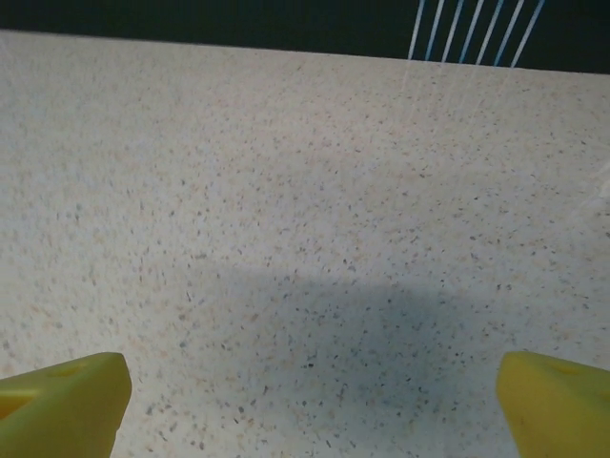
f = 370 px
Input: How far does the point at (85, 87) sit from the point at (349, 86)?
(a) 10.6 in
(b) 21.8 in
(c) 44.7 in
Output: a
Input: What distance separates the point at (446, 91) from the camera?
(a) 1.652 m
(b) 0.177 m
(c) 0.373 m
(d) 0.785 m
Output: c
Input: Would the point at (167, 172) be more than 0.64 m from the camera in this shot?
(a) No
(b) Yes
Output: a
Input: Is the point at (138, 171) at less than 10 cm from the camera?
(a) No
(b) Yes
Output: a
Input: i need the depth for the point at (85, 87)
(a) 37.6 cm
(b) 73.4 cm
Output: a
